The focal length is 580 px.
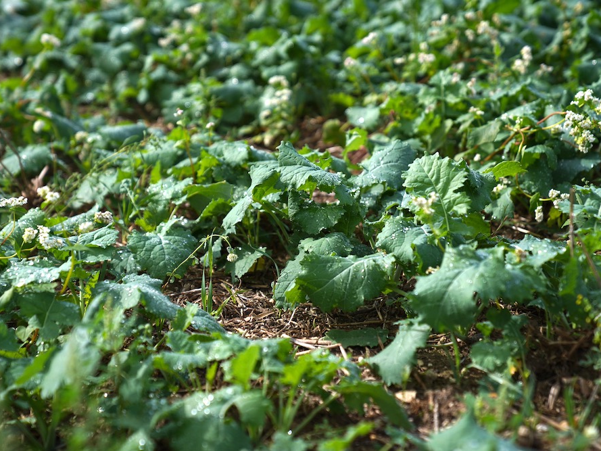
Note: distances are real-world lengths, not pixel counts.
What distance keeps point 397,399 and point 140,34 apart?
4083mm

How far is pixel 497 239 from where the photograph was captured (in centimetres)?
251

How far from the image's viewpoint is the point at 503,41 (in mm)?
4138

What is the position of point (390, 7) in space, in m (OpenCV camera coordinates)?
(0.76, -1.84, 4.90)

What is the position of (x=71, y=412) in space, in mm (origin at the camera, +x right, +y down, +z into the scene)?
(-819, 669, 2070)

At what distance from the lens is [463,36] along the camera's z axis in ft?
13.7

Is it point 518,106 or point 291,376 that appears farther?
point 518,106

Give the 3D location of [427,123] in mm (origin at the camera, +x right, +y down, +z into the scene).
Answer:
(741, -595, 3372)

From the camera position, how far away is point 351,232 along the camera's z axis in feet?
8.83

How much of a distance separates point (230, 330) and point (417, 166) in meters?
1.09

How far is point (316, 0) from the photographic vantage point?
17.8 ft

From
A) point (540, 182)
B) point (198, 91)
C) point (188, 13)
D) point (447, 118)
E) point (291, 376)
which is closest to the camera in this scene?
point (291, 376)

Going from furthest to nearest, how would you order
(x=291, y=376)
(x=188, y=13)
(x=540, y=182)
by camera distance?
(x=188, y=13) > (x=540, y=182) > (x=291, y=376)

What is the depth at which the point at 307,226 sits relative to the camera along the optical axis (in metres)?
2.60

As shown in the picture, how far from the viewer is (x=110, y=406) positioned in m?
1.97

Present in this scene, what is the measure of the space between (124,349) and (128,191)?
99 centimetres

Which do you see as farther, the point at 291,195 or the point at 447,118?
the point at 447,118

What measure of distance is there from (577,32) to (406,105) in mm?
1523

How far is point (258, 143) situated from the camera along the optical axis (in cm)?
411

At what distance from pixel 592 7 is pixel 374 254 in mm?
3350

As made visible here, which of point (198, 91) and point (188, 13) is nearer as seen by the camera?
point (198, 91)

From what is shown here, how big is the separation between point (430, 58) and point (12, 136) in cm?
294

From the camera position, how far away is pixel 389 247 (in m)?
2.29
